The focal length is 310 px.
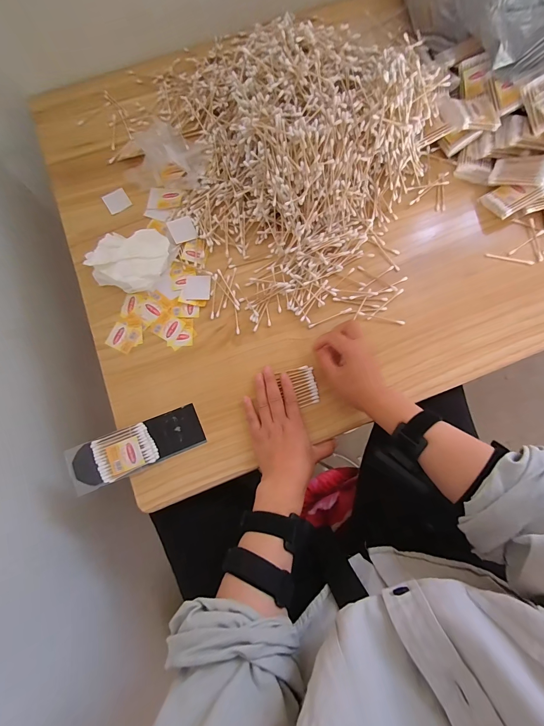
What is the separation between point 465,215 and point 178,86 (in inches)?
22.62

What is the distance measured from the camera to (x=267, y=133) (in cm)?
45.5

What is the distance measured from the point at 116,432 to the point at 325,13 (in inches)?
35.27

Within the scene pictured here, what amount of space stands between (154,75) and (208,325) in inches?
20.67

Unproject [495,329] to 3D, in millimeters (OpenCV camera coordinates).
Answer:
(347, -52, 475)

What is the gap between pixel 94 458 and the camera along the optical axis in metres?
0.41

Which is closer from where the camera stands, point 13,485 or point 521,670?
point 521,670

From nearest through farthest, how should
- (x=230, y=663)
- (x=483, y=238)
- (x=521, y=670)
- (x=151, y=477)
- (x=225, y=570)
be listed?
(x=521, y=670), (x=230, y=663), (x=225, y=570), (x=151, y=477), (x=483, y=238)

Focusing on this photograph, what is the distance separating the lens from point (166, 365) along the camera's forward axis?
0.46 meters

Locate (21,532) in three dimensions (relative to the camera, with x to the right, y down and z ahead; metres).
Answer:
(-0.341, 0.231, 0.416)

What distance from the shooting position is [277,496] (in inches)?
13.39

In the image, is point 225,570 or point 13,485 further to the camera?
point 13,485

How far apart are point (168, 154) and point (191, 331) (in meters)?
0.29

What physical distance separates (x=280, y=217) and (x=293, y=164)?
0.242 feet

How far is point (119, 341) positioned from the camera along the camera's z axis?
0.47 meters

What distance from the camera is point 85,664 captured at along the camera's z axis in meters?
0.42

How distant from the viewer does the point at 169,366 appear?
1.495 feet

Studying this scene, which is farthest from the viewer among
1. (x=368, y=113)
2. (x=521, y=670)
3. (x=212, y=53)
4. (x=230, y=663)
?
(x=212, y=53)

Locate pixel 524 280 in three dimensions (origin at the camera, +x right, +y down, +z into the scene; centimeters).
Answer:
(40.1, -13.1, 48.5)

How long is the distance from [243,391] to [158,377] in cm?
12.9

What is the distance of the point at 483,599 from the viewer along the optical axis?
226mm

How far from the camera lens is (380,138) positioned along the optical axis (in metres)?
0.47

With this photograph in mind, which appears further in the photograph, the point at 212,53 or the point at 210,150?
the point at 212,53
